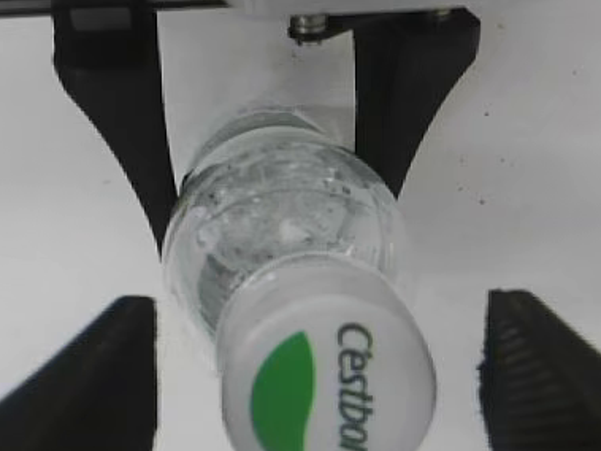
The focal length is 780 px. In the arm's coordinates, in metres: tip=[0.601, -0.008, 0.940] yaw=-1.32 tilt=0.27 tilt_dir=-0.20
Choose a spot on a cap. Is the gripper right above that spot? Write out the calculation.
Cap: at (327, 386)
Going straight down, the gripper lands at: (326, 352)
Gap right in the picture ~ -0.001 m
Gap up in the picture ~ -0.001 m
Picture right, in the arm's axes = (cos(yaw), sin(yaw)) = (cos(-1.32), sin(-1.32)) = (0.248, -0.969)
Picture up, in the arm's axes = (-sin(yaw), cos(yaw)) = (0.969, 0.248)
Move = gap right * picture right + gap up * picture up = -0.001 * (0.248, -0.969) + (-0.001) * (0.969, 0.248) = (-0.001, 0.001) m
New position = tip + move = (0.601, -0.008) + (-0.001, 0.001) = (0.600, -0.007) m
Length of the move = sqrt((-0.001)**2 + 0.001**2) = 0.001 m
Lined up (within 0.02 m)? 0.001 < 0.02, so yes
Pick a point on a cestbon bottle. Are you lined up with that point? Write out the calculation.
Cestbon bottle: at (284, 219)
Going straight down, the gripper lands at: (326, 352)
Gap right in the picture ~ -0.003 m
Gap up in the picture ~ 0.012 m
Picture right, in the arm's axes = (cos(yaw), sin(yaw)) = (cos(-1.32), sin(-1.32)) = (0.248, -0.969)
Picture up, in the arm's axes = (-sin(yaw), cos(yaw)) = (0.969, 0.248)
Move = gap right * picture right + gap up * picture up = -0.003 * (0.248, -0.969) + 0.012 * (0.969, 0.248) = (0.011, 0.006) m
New position = tip + move = (0.601, -0.008) + (0.011, 0.006) = (0.612, -0.002) m
Length of the move = sqrt(0.011**2 + 0.006**2) = 0.013 m
Lined up (within 0.02 m)? 0.013 < 0.02, so yes
